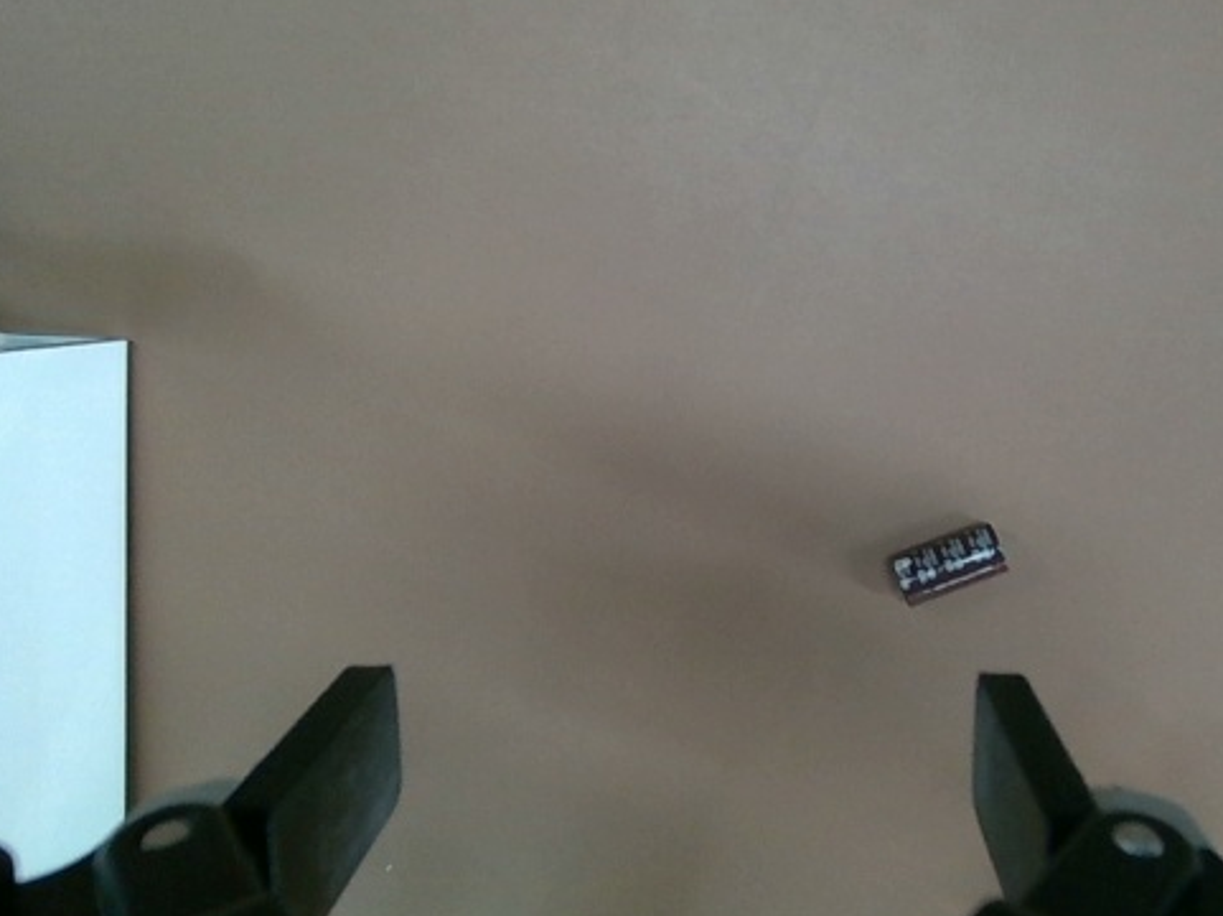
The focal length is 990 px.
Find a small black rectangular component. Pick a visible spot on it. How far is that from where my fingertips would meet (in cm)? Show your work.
Where the fingertips would meet: pixel (696, 698), depth ≈ 16.4 cm
Small black rectangular component: pixel (967, 553), depth ≈ 55.6 cm
Forward = object depth − fingertip depth = 55.6 − 16.4 = 39.2 cm
Right of the fingertips ≈ 12.7 cm
Down from the fingertips ≈ 6.1 cm
Total distance = √(forward² + right² + down²) = √(39.2² + 12.7² + 6.1²) = 41.7 cm
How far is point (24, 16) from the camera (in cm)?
57.4
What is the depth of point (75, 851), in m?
0.561
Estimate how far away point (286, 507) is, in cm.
59.4
